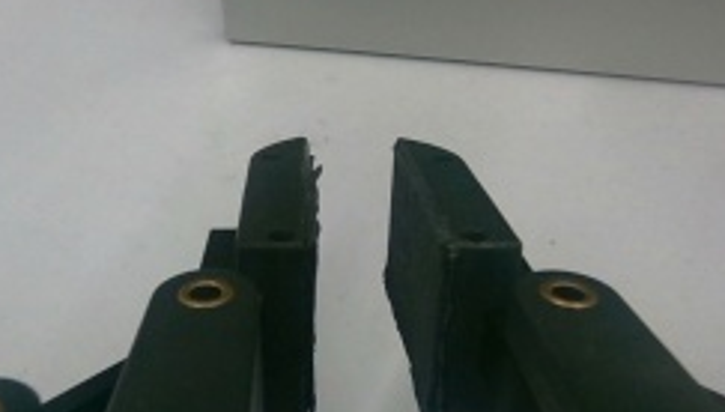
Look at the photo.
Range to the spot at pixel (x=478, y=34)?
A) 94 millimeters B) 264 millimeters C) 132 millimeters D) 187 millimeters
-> D
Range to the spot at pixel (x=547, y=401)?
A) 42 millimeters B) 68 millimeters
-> B
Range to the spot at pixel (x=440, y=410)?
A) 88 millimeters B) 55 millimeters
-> A
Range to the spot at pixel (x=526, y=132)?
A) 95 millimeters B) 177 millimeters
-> B
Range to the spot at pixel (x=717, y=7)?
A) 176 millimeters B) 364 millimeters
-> A
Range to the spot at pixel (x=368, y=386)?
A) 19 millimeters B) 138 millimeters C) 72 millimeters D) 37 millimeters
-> B
